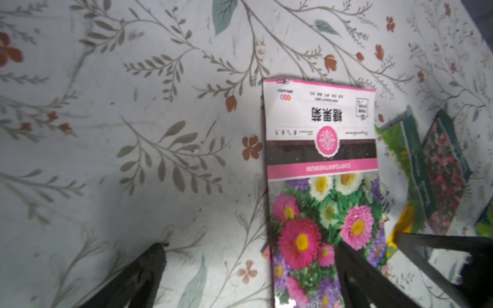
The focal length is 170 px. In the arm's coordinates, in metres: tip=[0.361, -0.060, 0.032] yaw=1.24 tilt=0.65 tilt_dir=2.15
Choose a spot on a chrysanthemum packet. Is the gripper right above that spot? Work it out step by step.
Chrysanthemum packet: pixel (319, 160)
Spot straight below the gripper: (232, 236)
Gap right in the image: about 0.072 m
Gap up in the image: about 0.047 m
Image right, in the arm's axes = (cos(yaw), sin(yaw)) = (cos(1.24), sin(1.24)) = (0.325, 0.946)
Image up, in the arm's axes = (-sin(yaw), cos(yaw)) = (-0.946, 0.325)
Move = gap right * image right + gap up * image up = 0.072 * (0.325, 0.946) + 0.047 * (-0.946, 0.325) = (-0.021, 0.083) m
Target = tip + move = (0.361, -0.060) + (-0.021, 0.083) = (0.340, 0.023) m
Length of the move = sqrt((-0.021)^2 + 0.083^2) = 0.086 m
Lined up (within 0.02 m)? 0.086 >= 0.02, so no
